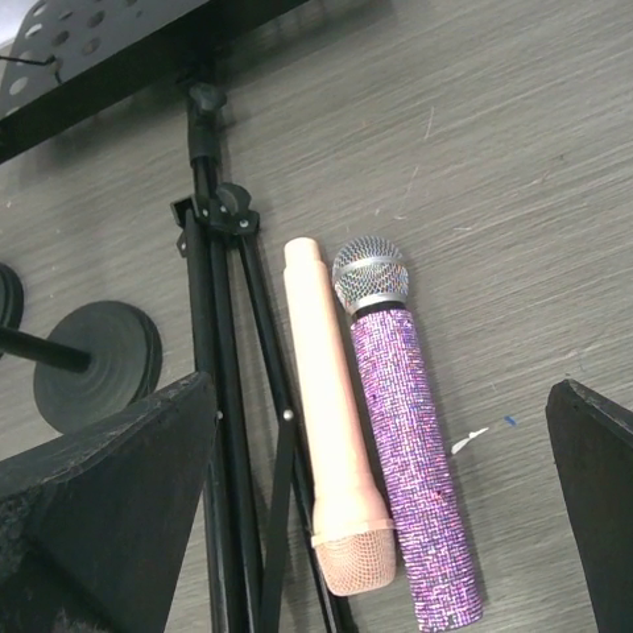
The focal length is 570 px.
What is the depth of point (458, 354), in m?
0.373
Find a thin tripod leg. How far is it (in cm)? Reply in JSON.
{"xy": [292, 447], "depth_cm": 36.3}
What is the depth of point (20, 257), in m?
0.506
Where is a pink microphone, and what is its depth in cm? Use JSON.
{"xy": [354, 526], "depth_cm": 31.1}
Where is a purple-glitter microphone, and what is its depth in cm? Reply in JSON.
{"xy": [368, 271], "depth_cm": 35.5}
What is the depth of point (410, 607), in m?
0.336
